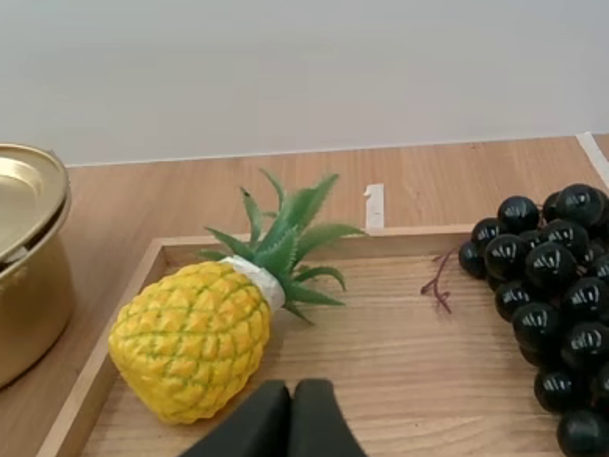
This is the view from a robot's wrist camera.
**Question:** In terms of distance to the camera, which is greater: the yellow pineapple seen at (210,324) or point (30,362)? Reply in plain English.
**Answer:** Probably point (30,362).

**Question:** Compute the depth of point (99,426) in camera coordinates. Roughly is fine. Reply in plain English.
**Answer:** I'd say 28 centimeters.

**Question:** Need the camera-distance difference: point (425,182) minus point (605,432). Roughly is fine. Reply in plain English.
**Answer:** Looks like 23 centimeters.

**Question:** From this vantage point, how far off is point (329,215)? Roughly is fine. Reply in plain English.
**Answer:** 41 centimeters, roughly.

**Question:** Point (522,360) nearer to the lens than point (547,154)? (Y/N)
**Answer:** Y

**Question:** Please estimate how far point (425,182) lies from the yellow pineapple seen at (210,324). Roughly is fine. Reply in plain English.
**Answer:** Best guess: 23 centimeters.

